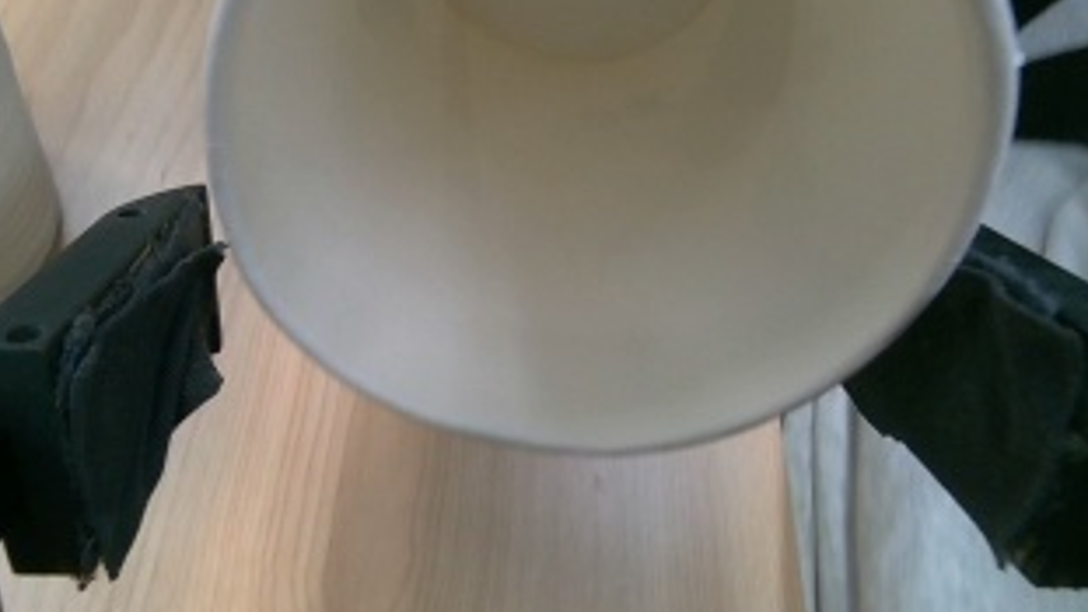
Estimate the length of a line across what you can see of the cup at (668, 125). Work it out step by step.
Real size: about 6.8 cm
Edge pixels: (208, 125), (1009, 125)
Size in pixels = 1009 - 208 = 801 px
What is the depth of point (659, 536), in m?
0.216
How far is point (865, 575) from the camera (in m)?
0.201
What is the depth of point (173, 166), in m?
0.240
